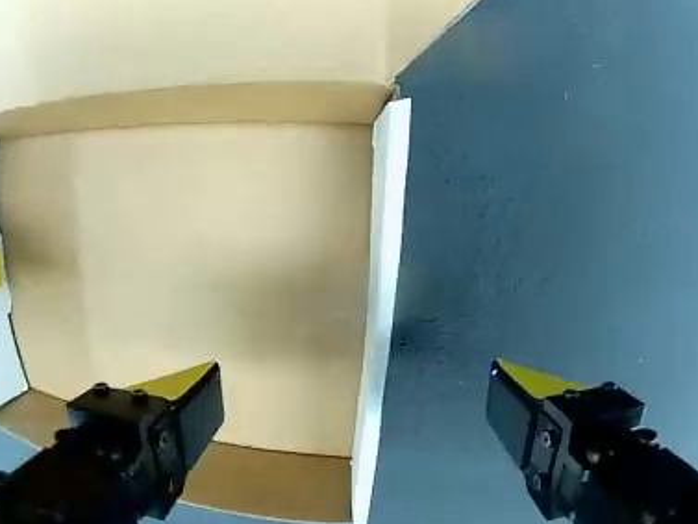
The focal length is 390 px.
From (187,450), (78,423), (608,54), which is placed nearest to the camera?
(78,423)

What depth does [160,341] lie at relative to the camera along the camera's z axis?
147 millimetres

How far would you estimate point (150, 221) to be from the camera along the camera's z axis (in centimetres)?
13.7

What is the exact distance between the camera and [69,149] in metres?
0.13

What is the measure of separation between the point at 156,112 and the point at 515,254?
14.3 cm

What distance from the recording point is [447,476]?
0.16 metres

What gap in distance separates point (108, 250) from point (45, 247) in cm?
4.0

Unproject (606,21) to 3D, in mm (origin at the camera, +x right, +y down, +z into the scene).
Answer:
(116, -106, 121)

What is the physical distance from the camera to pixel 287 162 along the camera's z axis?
0.438 ft

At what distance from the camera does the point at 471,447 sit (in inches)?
6.30

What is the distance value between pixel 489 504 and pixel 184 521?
0.552ft

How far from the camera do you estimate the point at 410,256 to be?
0.14 m

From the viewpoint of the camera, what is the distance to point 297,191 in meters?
0.14

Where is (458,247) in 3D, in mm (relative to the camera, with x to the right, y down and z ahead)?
(41, -5, 141)

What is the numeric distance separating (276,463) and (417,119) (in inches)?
5.96

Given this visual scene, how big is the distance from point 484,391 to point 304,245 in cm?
9.7

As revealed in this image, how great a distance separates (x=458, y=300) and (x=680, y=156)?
0.14 meters

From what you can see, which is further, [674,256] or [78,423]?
[674,256]

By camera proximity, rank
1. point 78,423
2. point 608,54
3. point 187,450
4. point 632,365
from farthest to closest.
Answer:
point 632,365
point 608,54
point 187,450
point 78,423

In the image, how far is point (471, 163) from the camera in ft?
0.44

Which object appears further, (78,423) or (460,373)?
(460,373)

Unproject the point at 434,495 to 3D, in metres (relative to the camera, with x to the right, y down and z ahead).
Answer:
(0.041, 0.117, 0.166)

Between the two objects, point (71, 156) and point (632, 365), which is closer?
point (71, 156)
